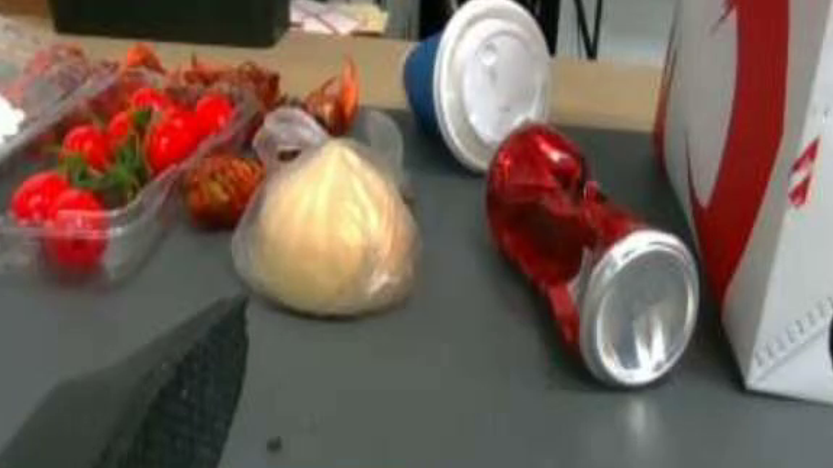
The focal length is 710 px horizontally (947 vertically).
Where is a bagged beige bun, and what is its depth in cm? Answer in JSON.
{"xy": [328, 232], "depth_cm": 32.5}
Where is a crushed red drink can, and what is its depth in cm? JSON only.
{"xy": [617, 280], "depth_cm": 28.5}
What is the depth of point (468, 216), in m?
0.44
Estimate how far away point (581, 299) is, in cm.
29.6
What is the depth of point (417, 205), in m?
0.45
